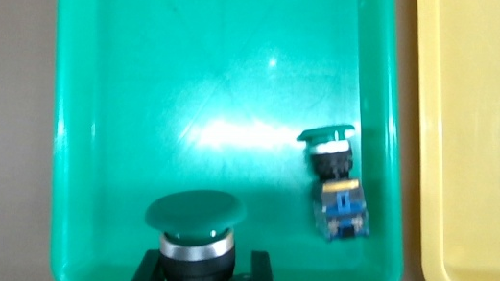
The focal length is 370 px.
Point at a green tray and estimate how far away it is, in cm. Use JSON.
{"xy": [213, 22], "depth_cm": 29.7}
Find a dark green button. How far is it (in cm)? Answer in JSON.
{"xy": [195, 228], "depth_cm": 12.8}
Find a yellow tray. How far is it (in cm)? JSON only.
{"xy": [481, 99], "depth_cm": 27.7}
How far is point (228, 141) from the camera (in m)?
0.290
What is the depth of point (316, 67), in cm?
28.9
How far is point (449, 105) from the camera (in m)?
0.278
